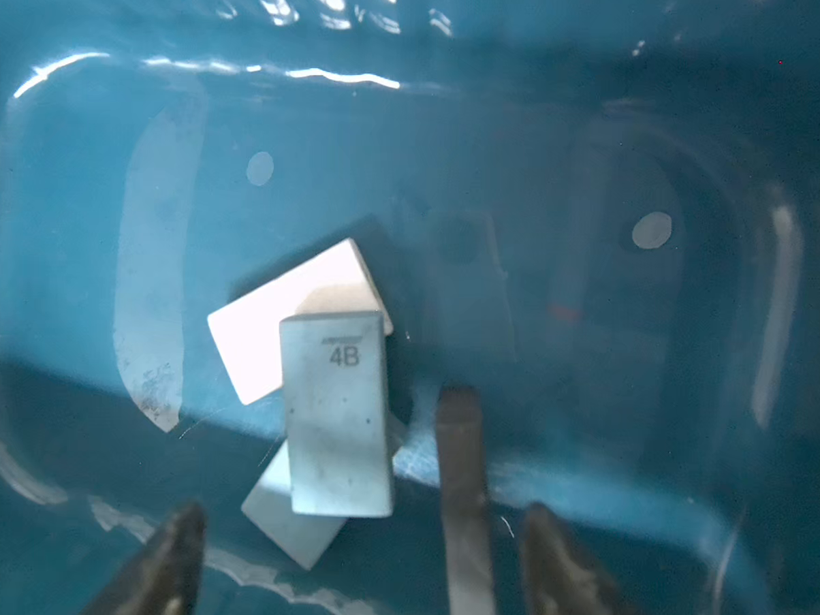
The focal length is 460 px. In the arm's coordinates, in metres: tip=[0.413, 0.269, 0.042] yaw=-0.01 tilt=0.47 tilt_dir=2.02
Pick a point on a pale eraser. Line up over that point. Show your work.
Pale eraser: pixel (329, 283)
Where the gripper would land: (370, 493)
Offset right in the image ≈ -0.012 m
Offset up in the image ≈ 0.046 m
Image right, in the arm's axes = (cos(yaw), sin(yaw)) = (cos(-0.01), sin(-0.01)) = (1.000, -0.010)
Image up, in the arm's axes = (-sin(yaw), cos(yaw)) = (0.010, 1.000)
Move = offset right · image right + offset up · image up = -0.012 · (1.000, -0.010) + 0.046 · (0.010, 1.000) = (-0.012, 0.046) m
Target = tip + move = (0.413, 0.269) + (-0.012, 0.046) = (0.401, 0.315) m
Distance to move = √((-0.012)² + 0.046²) = 0.048 m
Already lined up (within 0.02 m)? 0.048 ≥ 0.02, so no
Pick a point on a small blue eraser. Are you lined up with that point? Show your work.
Small blue eraser: pixel (334, 349)
Where the gripper would land: (370, 493)
Offset right in the image ≈ -0.008 m
Offset up in the image ≈ 0.033 m
Image right, in the arm's axes = (cos(yaw), sin(yaw)) = (cos(-0.01), sin(-0.01)) = (1.000, -0.010)
Image up, in the arm's axes = (-sin(yaw), cos(yaw)) = (0.010, 1.000)
Move = offset right · image right + offset up · image up = -0.008 · (1.000, -0.010) + 0.033 · (0.010, 1.000) = (-0.008, 0.033) m
Target = tip + move = (0.413, 0.269) + (-0.008, 0.033) = (0.405, 0.302) m
Distance to move = √((-0.008)² + 0.033²) = 0.034 m
Lined up (within 0.02 m)? 0.034 ≥ 0.02, so no
